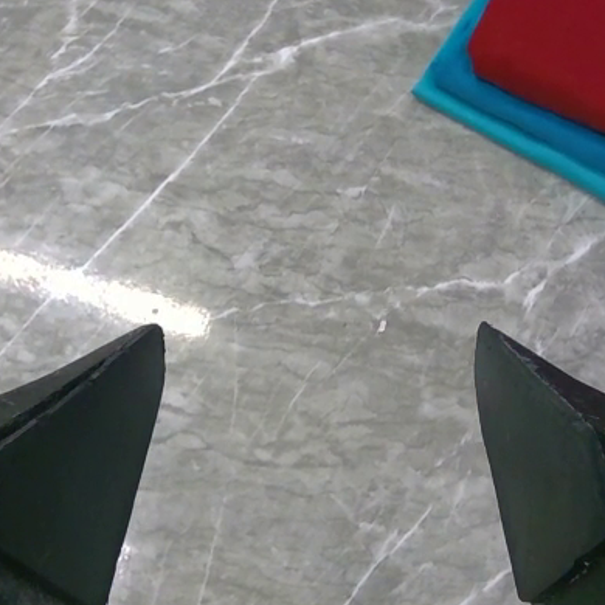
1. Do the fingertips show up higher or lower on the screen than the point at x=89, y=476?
In the image, the fingertips appear higher than the point at x=89, y=476.
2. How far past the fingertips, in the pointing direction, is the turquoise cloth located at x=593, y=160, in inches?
Close to 7.7 in.
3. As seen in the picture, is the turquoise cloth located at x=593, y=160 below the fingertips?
No.
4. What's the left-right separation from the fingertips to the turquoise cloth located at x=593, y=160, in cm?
For the turquoise cloth located at x=593, y=160: 15.3 cm to the right.
